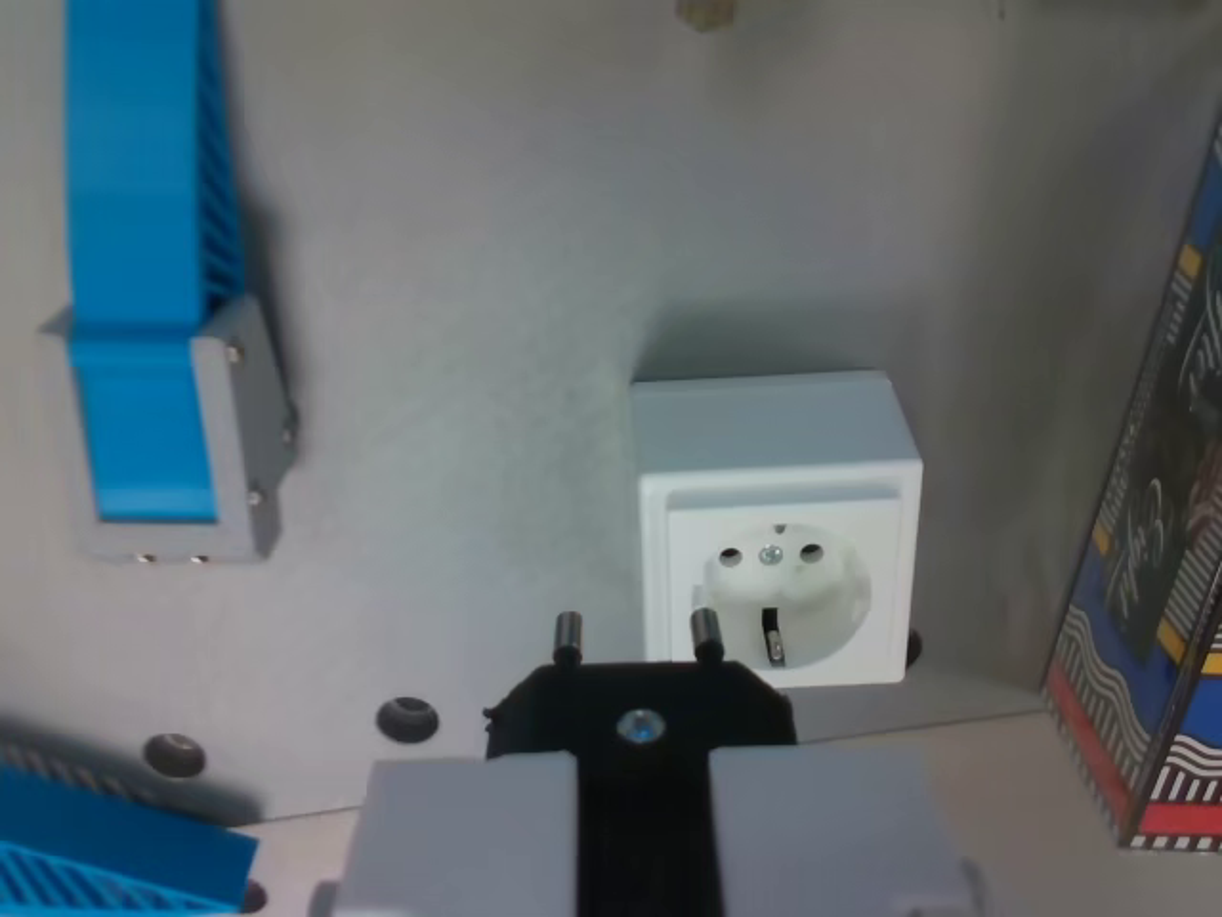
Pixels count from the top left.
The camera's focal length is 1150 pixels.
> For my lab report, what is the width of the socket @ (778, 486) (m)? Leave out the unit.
0.059
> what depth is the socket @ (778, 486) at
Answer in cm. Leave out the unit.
25.0
